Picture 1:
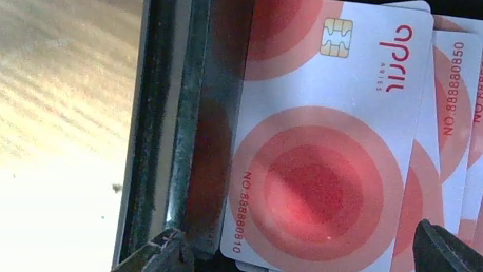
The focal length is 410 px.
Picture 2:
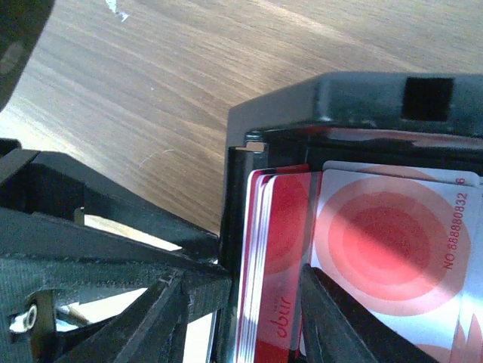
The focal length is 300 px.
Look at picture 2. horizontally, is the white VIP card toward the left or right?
right
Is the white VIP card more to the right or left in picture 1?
right
